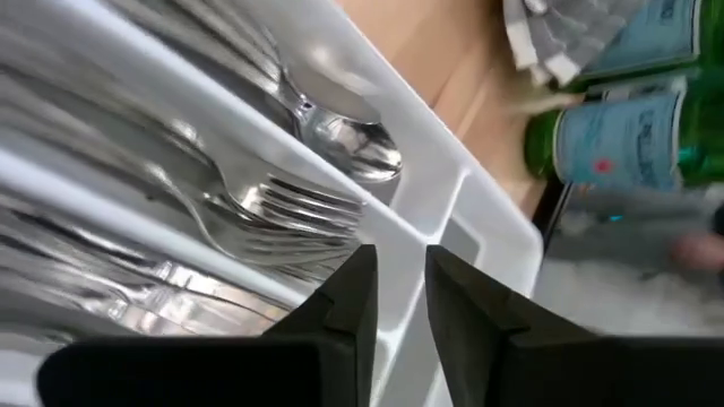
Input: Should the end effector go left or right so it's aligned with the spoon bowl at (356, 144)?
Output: left
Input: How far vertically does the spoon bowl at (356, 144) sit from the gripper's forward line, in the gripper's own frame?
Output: up by 0.018 meters
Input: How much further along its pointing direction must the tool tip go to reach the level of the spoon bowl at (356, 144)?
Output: 0.095 meters
